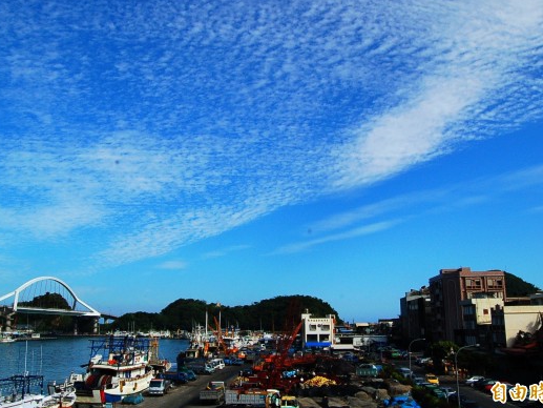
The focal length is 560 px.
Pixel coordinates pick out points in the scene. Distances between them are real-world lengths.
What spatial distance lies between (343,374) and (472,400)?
66.7 feet

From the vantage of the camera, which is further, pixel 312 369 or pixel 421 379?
pixel 312 369

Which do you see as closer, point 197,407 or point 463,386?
point 197,407

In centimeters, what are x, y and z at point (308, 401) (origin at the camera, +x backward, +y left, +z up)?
(-4641, -305, -1638)

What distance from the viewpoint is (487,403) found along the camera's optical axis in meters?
49.4

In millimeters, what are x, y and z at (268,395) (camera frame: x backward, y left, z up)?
(-45403, 257, -15603)

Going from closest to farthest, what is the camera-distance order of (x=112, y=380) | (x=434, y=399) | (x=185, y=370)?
1. (x=434, y=399)
2. (x=112, y=380)
3. (x=185, y=370)

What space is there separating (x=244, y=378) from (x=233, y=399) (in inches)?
791

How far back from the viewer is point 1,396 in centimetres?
4447

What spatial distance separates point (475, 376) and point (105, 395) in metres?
40.4

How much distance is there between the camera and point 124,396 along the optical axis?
54825 mm

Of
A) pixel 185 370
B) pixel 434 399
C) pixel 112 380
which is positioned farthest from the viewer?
pixel 185 370

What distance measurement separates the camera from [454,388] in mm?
57732

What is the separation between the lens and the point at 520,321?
77.8 metres

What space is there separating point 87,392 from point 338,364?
3265cm

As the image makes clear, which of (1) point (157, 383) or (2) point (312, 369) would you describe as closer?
(1) point (157, 383)

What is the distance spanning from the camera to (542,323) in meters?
74.5

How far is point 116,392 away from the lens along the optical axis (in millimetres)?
55416

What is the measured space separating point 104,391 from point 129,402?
13.2ft

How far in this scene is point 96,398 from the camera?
172 feet

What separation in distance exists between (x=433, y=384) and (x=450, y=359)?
1655 centimetres

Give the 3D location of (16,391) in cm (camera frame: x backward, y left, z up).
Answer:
(-4572, 2093, -1539)

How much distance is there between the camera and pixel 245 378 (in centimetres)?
6514
